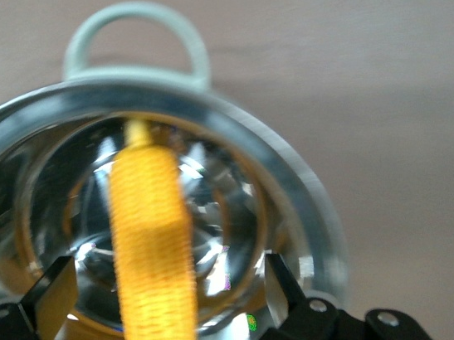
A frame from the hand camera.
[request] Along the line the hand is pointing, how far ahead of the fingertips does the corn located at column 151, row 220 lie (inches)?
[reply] 0.7 in.
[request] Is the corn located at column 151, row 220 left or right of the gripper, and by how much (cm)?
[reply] 1.2 cm to the left.
